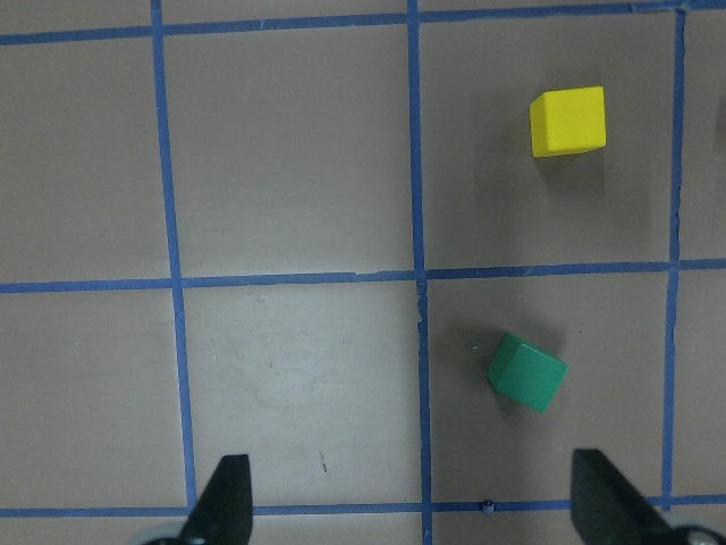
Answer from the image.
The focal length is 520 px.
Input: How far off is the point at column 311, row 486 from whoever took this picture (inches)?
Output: 21.2 in
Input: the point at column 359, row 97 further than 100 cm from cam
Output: No
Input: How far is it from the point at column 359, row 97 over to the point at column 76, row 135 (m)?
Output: 0.275 m
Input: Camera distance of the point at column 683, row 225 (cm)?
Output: 49.7 cm
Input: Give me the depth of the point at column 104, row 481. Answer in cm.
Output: 54.4 cm
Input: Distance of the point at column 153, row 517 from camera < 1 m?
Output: Yes
